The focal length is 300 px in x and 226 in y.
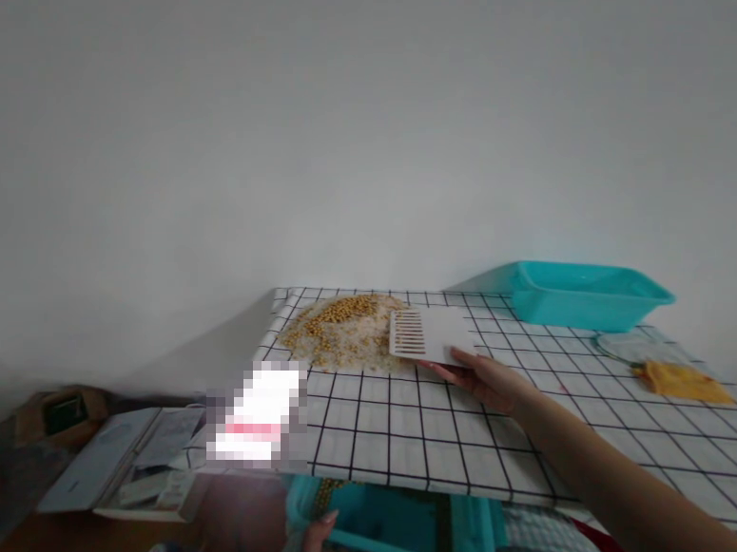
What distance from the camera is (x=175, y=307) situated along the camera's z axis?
0.743 meters

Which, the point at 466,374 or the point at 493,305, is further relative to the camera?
the point at 493,305

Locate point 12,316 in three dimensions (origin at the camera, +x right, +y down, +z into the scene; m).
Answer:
(-1.159, 0.176, 0.840)

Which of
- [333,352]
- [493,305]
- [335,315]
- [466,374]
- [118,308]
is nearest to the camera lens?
[466,374]

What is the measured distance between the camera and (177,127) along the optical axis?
2.038ft

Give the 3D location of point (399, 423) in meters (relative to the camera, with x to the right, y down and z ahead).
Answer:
(0.036, 0.231, 0.346)

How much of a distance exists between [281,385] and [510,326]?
1.345 ft

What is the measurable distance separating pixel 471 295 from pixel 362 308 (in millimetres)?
250

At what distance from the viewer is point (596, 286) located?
1.988 feet

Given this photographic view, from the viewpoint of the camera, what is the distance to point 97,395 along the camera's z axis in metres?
0.978

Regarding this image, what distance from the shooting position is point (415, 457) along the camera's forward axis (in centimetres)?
30.8

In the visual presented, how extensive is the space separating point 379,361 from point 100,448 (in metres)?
1.115

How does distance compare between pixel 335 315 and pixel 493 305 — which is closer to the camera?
pixel 335 315

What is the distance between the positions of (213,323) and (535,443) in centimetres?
72.8

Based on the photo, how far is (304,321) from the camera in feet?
1.690

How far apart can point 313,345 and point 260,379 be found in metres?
0.111

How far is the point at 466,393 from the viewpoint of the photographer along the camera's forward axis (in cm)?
39.0

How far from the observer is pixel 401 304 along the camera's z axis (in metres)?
0.598

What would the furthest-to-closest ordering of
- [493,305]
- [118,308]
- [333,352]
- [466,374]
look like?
[118,308]
[493,305]
[333,352]
[466,374]

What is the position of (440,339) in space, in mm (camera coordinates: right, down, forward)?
(105, 127, 453)

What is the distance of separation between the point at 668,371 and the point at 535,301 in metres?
0.192

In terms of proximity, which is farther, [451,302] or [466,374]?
[451,302]

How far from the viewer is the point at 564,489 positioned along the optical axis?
0.287 meters
